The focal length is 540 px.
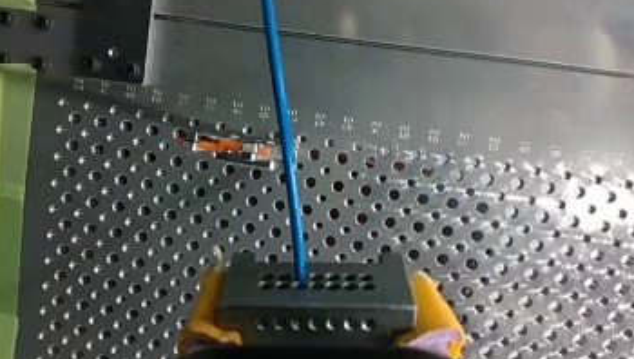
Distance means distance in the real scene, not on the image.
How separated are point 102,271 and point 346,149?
207 mm

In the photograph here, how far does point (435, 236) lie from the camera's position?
381mm

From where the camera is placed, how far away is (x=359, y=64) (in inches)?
15.02

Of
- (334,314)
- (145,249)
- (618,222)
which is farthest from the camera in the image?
(145,249)

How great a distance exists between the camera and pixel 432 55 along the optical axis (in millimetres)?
376

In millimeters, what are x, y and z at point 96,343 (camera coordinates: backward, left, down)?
(-413, 169, 126)

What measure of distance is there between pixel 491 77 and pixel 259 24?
0.533 feet

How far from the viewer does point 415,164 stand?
38.0 centimetres

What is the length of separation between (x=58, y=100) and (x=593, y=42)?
374 millimetres

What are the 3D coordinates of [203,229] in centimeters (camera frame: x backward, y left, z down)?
(-39.9, 8.3, 3.7)

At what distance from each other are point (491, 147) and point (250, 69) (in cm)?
17.5

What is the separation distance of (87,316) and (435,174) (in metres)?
0.28

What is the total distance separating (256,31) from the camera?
38.9cm

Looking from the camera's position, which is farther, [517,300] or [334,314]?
[517,300]

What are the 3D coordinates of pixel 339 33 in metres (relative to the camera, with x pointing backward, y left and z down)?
(-0.382, -0.016, -0.100)

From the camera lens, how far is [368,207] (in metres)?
0.39

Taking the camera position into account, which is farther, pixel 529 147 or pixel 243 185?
pixel 243 185

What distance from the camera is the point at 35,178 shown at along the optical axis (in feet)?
1.35

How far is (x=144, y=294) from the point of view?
1.334ft

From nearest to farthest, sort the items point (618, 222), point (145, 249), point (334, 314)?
point (334, 314) < point (618, 222) < point (145, 249)

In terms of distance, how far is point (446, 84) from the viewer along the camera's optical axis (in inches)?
14.79

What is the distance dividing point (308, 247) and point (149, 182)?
0.13m

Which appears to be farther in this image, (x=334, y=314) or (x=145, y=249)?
(x=145, y=249)
